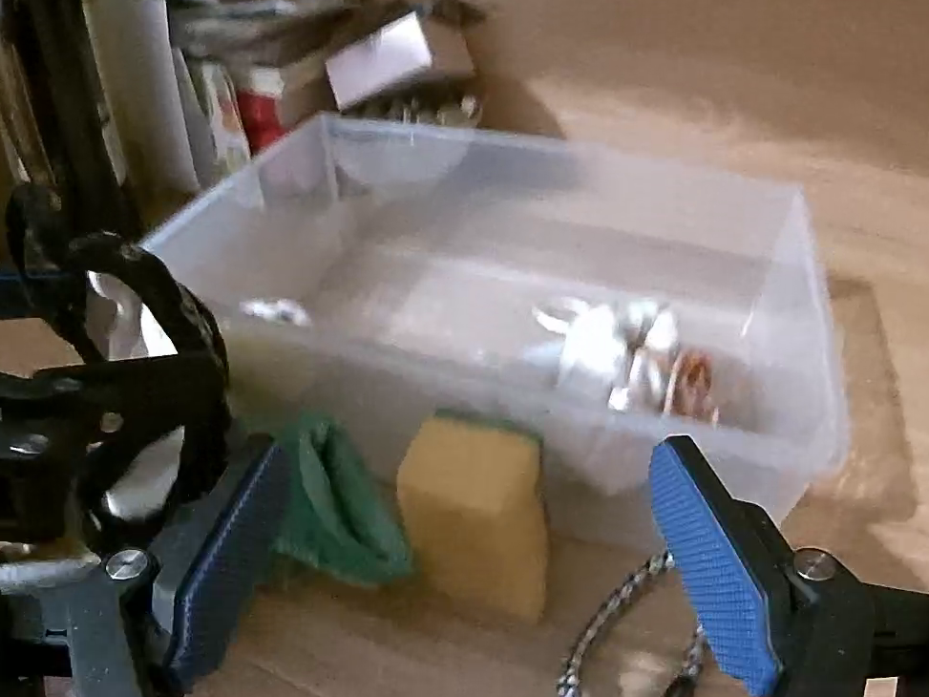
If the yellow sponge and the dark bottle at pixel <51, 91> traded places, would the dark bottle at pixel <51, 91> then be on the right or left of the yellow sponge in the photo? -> right
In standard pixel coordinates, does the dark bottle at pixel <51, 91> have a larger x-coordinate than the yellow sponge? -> no
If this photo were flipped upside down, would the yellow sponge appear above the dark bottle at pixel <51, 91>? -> yes
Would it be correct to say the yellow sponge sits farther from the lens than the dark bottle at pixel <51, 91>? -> no
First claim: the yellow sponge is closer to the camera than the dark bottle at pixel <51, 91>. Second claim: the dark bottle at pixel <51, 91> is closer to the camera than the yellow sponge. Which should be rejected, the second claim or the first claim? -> the second claim
